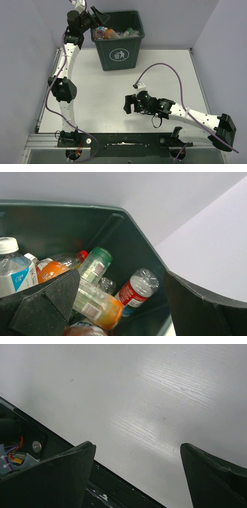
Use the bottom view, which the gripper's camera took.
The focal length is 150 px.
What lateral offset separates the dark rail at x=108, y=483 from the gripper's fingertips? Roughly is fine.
left by 63 mm
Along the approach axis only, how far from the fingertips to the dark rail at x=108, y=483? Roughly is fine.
28 mm
